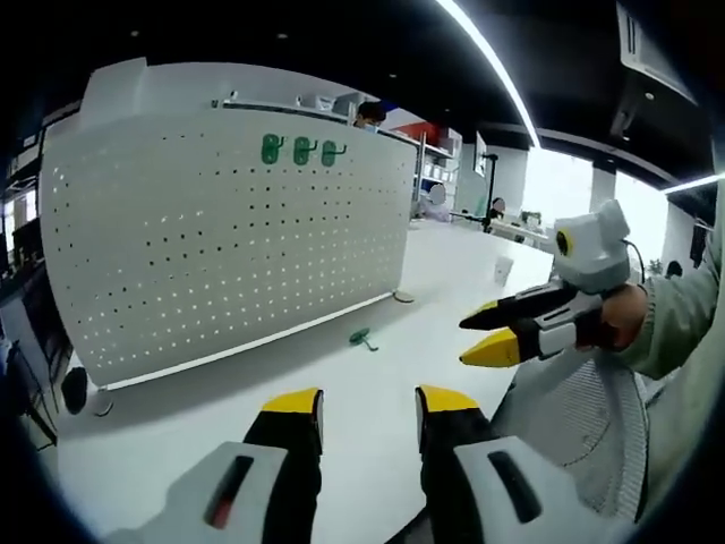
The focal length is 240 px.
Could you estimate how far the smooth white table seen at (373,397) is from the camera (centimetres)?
It's 30.3 cm away.

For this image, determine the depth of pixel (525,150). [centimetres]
That's 414.5 cm.

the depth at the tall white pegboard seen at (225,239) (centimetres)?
Maybe 28.7 cm.

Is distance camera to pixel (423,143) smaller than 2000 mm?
No.

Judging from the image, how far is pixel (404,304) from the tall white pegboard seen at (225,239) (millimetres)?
The distance is about 419 mm.

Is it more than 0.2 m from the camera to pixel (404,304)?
Yes.

